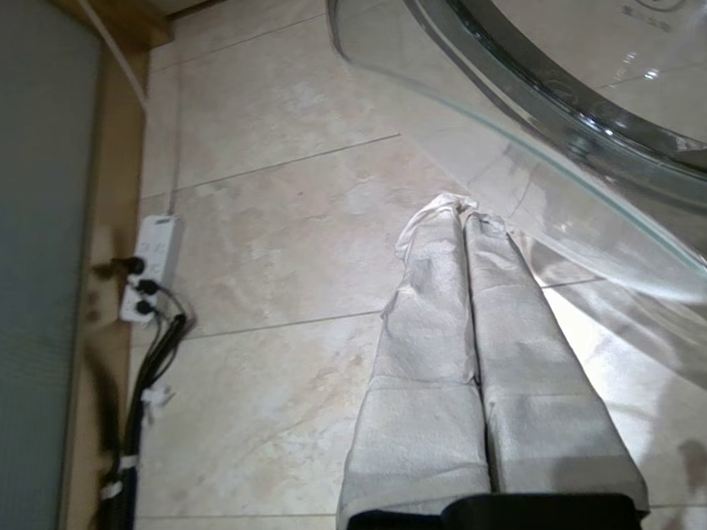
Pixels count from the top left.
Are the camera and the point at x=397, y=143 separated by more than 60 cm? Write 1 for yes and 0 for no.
1

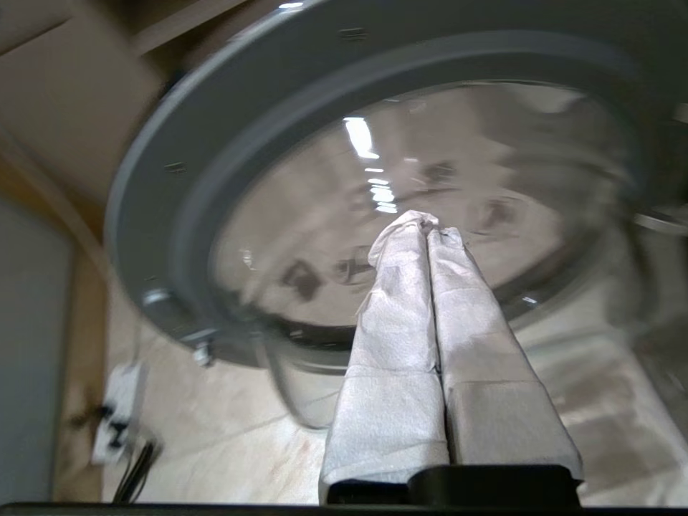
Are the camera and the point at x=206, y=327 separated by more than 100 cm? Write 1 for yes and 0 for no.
0

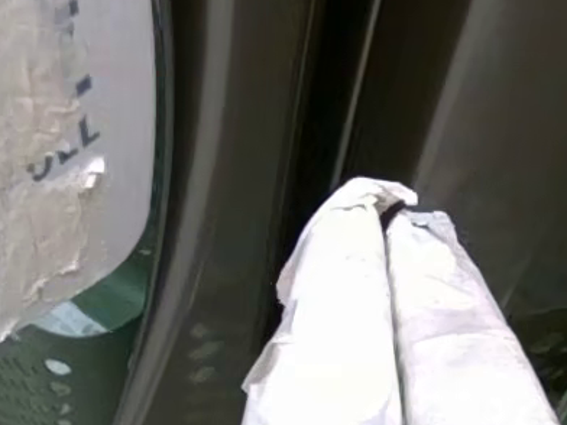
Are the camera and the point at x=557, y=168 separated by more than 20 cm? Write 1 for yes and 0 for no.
1

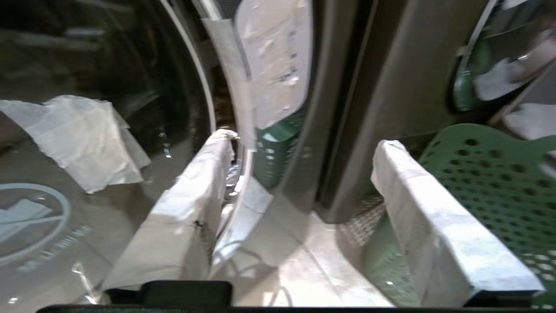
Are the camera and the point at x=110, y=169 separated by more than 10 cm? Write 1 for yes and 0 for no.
1

